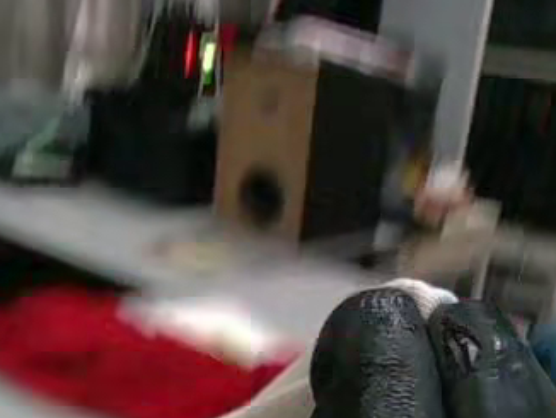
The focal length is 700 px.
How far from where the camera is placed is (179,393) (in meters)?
0.619

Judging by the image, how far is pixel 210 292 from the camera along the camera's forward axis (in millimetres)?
962

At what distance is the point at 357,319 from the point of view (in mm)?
84

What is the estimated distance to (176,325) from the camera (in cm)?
81.8

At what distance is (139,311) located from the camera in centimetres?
85.1

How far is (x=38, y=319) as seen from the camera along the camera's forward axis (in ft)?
2.448

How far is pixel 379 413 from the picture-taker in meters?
0.064
